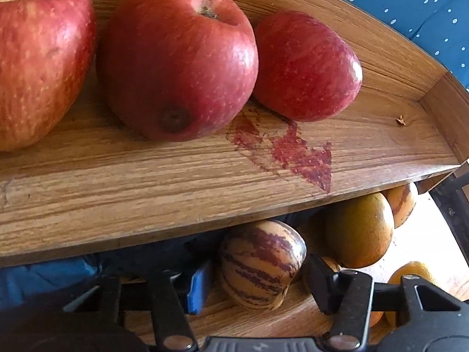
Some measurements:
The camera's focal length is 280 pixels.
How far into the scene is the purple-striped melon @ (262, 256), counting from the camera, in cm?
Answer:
13.4 centimetres
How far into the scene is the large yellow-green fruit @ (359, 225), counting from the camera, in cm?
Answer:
18.8 centimetres
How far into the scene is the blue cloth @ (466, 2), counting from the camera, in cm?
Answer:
19.7 centimetres
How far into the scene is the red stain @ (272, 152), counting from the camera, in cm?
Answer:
14.4 centimetres
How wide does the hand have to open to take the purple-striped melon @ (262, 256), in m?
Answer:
0.040 metres
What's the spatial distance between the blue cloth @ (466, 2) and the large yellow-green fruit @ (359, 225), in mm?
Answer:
278 millimetres
